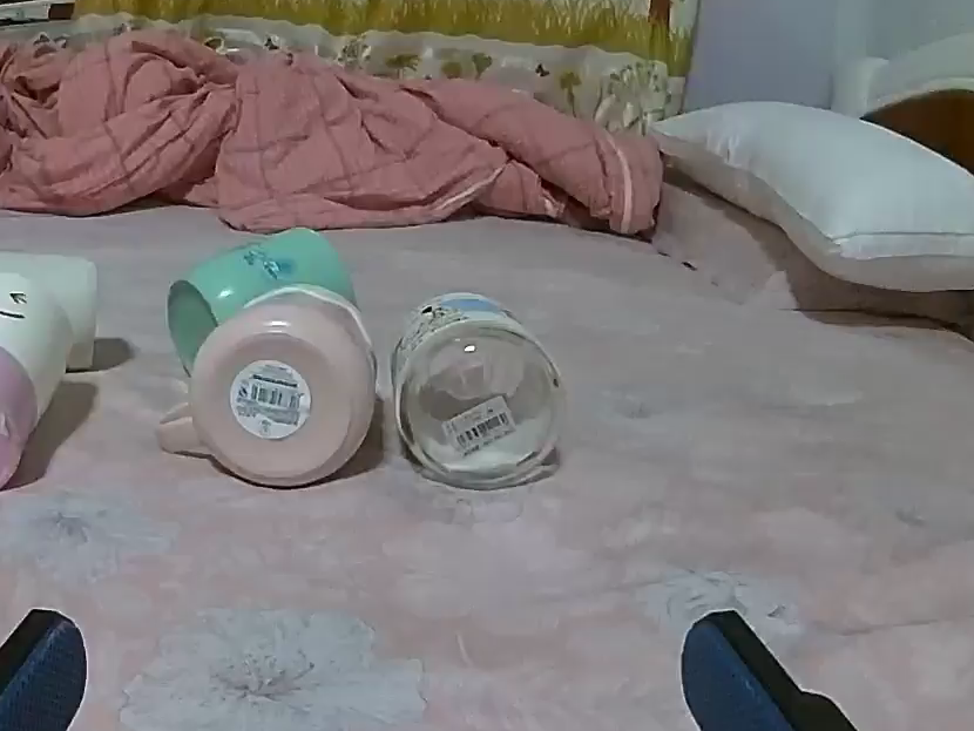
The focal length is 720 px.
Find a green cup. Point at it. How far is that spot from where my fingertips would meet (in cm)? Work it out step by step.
Where the fingertips would meet: pixel (392, 606), depth ~ 12.9 cm
Green cup: pixel (297, 257), depth ~ 41.8 cm
Ahead = object depth - fingertip depth = 41.8 - 12.9 = 28.9 cm
Right of the fingertips ~ -5.4 cm
Down from the fingertips ~ -12.5 cm
Distance = sqrt(ahead**2 + right**2 + down**2) = sqrt(28.9**2 + (-5.4)**2 + (-12.5)**2) = 31.9 cm
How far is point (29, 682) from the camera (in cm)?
8.6
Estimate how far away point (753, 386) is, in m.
0.51
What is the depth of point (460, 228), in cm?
101.5
